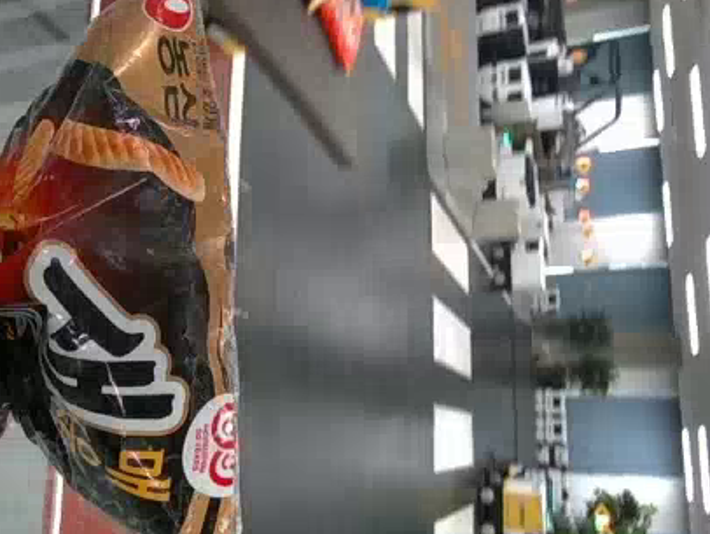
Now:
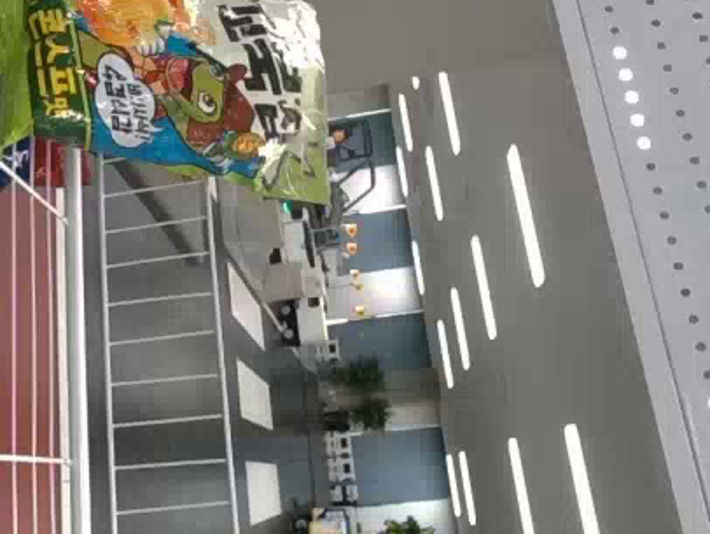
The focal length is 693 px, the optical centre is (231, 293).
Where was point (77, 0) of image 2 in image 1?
out of view
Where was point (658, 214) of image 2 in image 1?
out of view
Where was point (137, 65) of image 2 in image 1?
out of view
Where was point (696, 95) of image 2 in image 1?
out of view
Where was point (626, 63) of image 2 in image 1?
out of view
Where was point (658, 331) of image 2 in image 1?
out of view
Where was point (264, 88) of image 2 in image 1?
out of view
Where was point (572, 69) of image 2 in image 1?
out of view
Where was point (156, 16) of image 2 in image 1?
out of view
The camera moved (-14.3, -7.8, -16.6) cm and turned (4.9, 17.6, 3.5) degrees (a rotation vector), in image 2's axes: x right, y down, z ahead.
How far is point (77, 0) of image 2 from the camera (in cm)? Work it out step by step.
Match in image 1: out of view, so can't triangulate
Depth ≈ 40.0 cm
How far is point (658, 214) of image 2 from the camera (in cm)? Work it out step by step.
Match in image 1: out of view, so can't triangulate
Depth ≈ 40.7 cm
